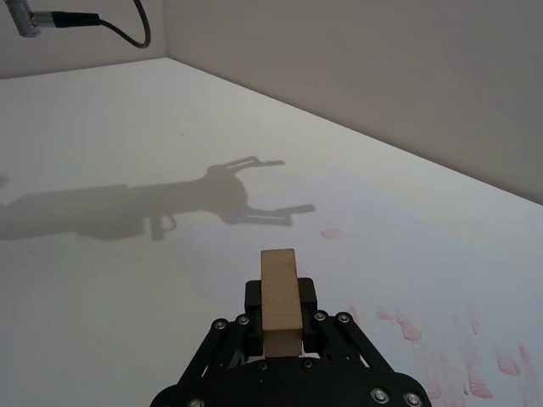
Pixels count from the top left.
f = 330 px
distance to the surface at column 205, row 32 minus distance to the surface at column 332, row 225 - 0.308 m
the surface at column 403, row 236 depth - 0.288 m
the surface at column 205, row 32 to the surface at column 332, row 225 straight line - 0.483 m
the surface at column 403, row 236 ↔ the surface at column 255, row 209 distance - 0.132 m
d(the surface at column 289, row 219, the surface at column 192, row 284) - 0.103 m
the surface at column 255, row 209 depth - 0.305 m
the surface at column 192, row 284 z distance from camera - 0.238 m
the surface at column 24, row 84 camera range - 0.496 m
